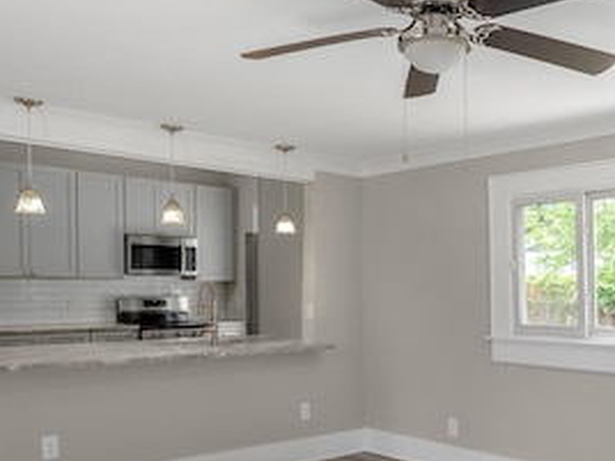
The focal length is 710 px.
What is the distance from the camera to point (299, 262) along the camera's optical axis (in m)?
5.61

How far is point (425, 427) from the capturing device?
195 inches

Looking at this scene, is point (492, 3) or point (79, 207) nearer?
point (492, 3)

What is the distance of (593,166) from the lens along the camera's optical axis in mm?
4039

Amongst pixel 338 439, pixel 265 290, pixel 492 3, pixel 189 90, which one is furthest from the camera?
pixel 265 290

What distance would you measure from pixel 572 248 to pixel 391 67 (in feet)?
5.95

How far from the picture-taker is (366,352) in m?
5.45

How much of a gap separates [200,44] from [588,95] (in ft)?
6.20

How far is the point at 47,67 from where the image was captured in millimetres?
3427

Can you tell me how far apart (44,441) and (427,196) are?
2893 millimetres

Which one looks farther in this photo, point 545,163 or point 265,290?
point 265,290

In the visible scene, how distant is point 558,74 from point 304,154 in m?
2.41

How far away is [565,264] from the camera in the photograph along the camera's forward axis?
4.22 meters

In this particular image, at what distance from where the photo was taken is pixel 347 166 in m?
5.49

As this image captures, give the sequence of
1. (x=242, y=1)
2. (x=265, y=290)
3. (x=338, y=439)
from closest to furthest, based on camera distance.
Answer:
1. (x=242, y=1)
2. (x=338, y=439)
3. (x=265, y=290)

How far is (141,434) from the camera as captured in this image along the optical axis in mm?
4503

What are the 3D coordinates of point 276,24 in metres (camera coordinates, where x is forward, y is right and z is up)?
(2.72, -0.10, 0.75)

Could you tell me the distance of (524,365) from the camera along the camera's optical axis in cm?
432

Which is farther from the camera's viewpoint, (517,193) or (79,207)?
(79,207)

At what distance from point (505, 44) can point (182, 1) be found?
1.11 meters

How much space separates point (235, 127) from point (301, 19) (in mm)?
1881

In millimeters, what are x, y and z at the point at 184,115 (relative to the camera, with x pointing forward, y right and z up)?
(4259, -676, 643)

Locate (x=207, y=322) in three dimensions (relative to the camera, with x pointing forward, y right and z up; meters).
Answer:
(7.07, -0.94, -0.91)
